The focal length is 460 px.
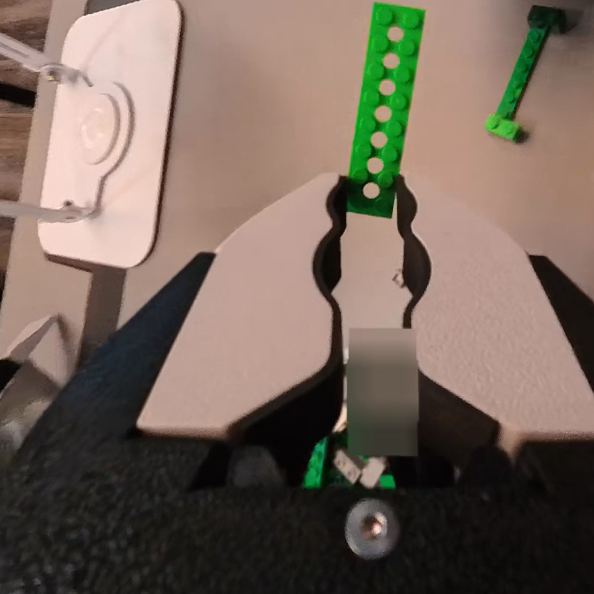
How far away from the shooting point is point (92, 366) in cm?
8.0

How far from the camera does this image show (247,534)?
56 millimetres

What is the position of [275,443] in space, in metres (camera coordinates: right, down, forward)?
(-0.002, 0.021, 0.075)

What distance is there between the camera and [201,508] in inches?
2.31

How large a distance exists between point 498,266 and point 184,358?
0.060 meters

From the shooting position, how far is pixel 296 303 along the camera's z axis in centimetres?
8.6

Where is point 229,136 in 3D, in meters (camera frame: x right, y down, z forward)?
(-0.048, -0.119, 0.328)

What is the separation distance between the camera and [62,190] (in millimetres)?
448

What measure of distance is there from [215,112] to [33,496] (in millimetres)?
316

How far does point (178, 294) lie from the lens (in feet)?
0.296

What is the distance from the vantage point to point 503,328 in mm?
76

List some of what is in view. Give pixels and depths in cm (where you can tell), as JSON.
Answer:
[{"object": "long bright green plate", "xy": [388, 90]}, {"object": "thin green bar assembly", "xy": [524, 73], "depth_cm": 19.7}]

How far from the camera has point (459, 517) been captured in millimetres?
54
